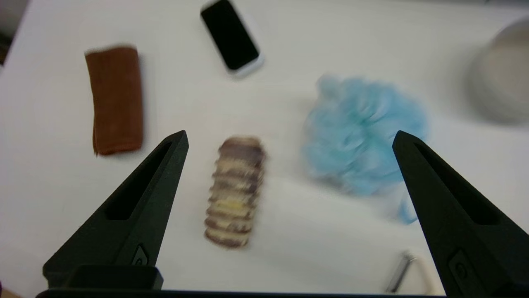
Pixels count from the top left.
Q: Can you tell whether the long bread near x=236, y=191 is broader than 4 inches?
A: no
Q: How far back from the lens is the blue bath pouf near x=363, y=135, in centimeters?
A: 29.3 centimeters
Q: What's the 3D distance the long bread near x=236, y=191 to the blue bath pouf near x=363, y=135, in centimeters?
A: 17.9 centimeters
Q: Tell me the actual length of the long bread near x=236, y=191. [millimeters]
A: 153 millimeters
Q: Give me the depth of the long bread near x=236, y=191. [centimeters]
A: 36.3 centimeters
